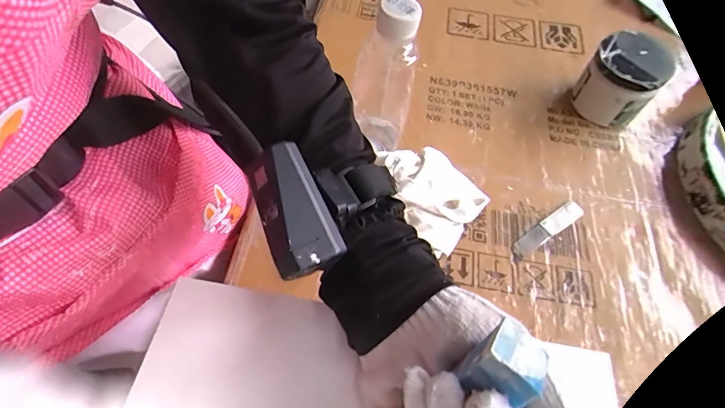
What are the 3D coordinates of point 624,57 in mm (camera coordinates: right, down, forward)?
(282, -158, 445)

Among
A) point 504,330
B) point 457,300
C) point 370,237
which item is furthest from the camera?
point 370,237

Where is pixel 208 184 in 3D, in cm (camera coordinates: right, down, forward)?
(-13.1, -1.6, 35.0)

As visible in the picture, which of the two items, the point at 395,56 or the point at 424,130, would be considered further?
the point at 424,130

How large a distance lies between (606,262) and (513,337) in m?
0.29

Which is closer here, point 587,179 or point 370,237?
point 370,237

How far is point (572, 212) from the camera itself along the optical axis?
0.43 m

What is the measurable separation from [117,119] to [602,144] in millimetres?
488

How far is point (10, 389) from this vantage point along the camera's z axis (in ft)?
0.65

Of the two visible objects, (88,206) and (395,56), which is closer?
(88,206)

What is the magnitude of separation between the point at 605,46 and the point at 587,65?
0.03 meters

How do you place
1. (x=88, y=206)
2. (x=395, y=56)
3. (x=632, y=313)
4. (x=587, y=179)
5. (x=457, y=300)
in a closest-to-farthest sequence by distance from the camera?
(x=457, y=300) < (x=88, y=206) < (x=395, y=56) < (x=632, y=313) < (x=587, y=179)

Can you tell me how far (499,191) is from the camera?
441mm

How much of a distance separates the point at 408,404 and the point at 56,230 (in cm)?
23.7

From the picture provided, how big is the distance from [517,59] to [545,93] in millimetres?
73

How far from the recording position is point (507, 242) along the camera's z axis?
16.24 inches

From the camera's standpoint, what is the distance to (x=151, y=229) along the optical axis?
29.5 centimetres

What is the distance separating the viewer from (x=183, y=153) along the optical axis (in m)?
0.33

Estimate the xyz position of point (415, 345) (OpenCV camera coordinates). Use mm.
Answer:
(28, 75, 219)

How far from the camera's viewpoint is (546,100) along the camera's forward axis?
495 millimetres

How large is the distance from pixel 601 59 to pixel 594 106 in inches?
2.17

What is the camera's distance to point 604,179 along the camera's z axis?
453 mm

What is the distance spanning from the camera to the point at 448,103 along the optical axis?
505 millimetres
